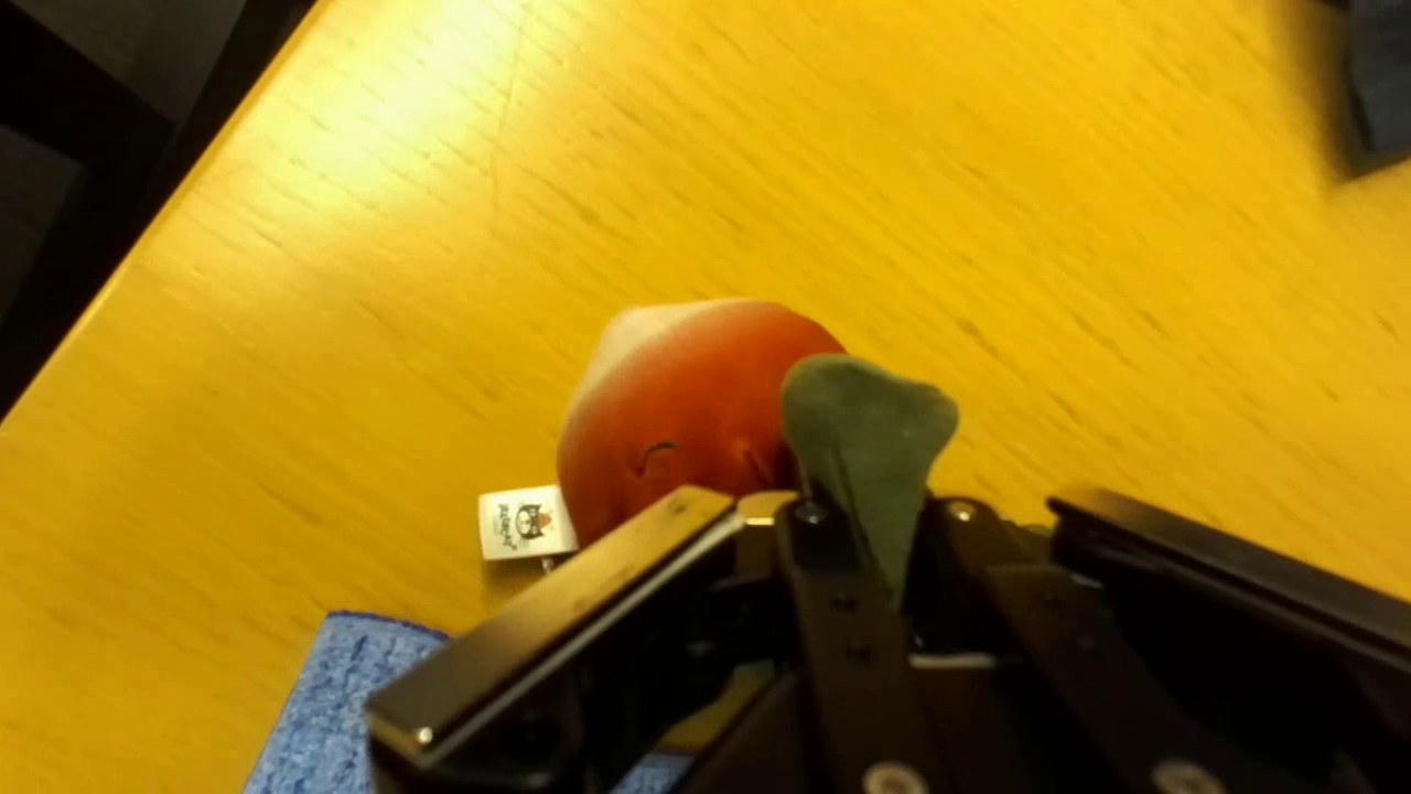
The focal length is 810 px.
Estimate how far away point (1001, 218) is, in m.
0.261
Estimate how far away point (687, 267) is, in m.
0.241
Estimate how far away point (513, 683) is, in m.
0.089
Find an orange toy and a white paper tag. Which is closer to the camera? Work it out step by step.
Orange toy: pixel (707, 408), depth ~ 16.0 cm
White paper tag: pixel (529, 524), depth ~ 22.7 cm
Depths: 16.0 < 22.7
Closer: orange toy
